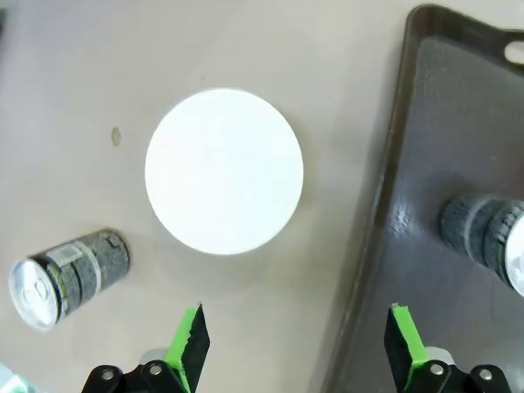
Input: For the bowl near x=224, y=169, is its width over 20 centimeters? Yes or no?
Output: No.
Input: Calculate the distance from the bowl near x=224, y=169 to the can near x=64, y=277.
Output: 14 centimeters.
